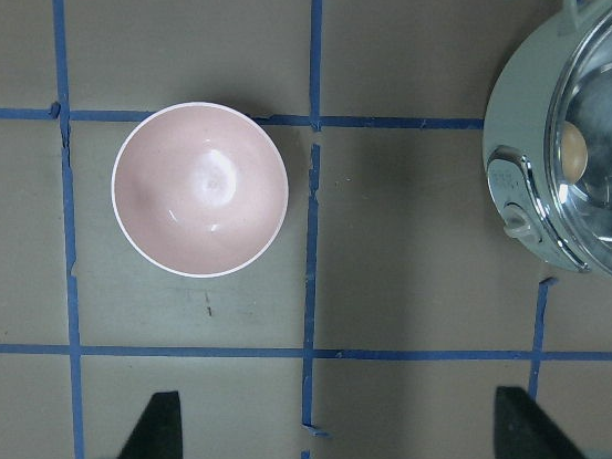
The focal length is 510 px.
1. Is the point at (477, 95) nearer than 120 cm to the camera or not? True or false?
True
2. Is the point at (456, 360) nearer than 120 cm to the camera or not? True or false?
True
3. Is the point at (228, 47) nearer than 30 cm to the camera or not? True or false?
False
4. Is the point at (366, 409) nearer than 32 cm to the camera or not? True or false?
False
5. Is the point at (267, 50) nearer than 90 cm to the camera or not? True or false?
True
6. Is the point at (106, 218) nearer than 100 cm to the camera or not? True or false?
True
